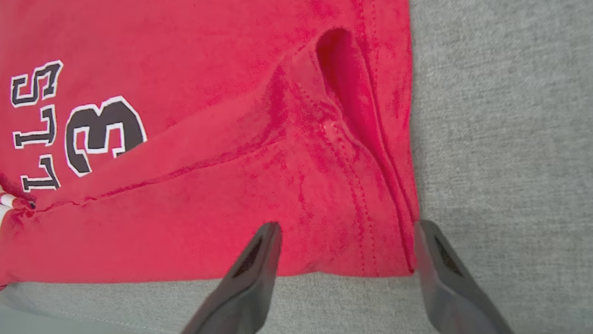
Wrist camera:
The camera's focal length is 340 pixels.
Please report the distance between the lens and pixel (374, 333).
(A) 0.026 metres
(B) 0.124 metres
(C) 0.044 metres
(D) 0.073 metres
B
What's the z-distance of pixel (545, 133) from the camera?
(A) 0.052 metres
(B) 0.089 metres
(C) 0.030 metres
B
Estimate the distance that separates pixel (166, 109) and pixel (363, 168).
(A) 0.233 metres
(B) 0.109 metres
B
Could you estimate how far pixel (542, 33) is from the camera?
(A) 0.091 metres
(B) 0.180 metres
A
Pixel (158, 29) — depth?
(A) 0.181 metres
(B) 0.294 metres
A
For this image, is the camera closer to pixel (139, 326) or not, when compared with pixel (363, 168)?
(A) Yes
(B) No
B
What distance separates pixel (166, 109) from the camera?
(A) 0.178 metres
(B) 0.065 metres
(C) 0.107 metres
A
